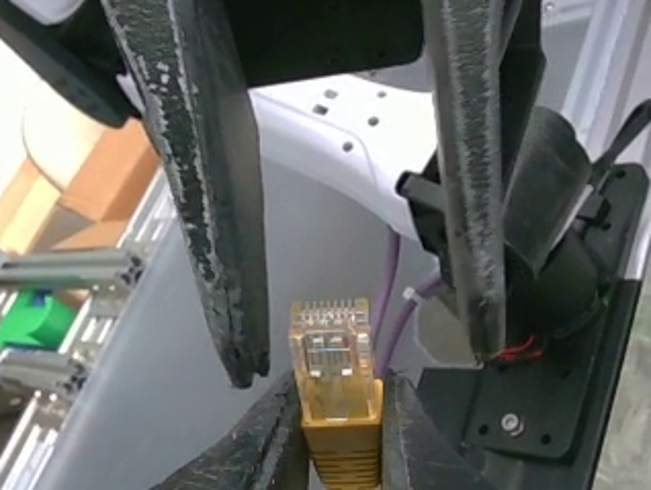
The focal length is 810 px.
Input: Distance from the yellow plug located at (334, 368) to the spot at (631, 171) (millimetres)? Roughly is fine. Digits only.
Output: 434
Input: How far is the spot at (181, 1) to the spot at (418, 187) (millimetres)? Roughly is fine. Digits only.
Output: 275
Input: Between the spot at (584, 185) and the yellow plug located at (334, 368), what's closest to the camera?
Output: yellow plug located at (334, 368)
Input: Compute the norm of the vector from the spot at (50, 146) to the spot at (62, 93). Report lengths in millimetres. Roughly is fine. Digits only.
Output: 867
